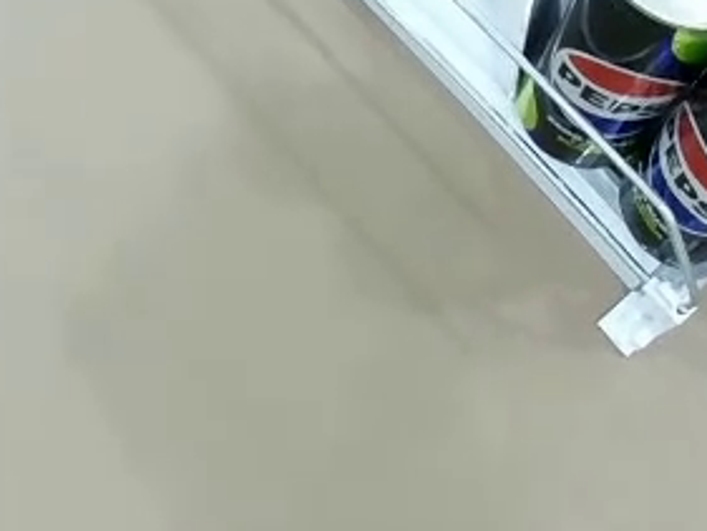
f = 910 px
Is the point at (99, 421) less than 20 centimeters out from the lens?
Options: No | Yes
No
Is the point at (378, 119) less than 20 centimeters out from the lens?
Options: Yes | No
No
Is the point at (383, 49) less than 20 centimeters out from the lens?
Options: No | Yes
No
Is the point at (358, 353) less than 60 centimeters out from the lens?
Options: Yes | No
Yes
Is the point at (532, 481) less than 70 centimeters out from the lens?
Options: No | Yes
Yes
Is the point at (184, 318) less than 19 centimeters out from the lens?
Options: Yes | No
No
